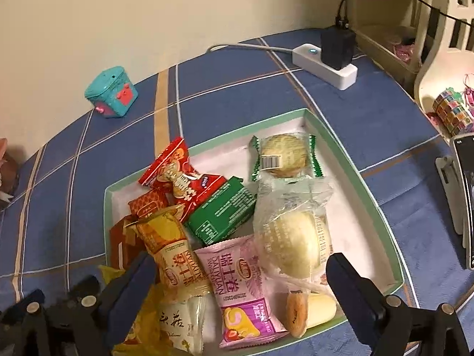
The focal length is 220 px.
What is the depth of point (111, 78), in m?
0.32
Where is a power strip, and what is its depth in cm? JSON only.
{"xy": [307, 55], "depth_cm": 31.1}
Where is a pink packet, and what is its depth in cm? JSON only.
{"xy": [231, 265], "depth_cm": 17.9}
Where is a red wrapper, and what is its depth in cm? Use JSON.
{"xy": [171, 172], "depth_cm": 22.6}
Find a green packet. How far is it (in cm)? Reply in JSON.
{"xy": [219, 216], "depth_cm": 21.7}
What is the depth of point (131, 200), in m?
0.28
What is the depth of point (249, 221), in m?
0.23
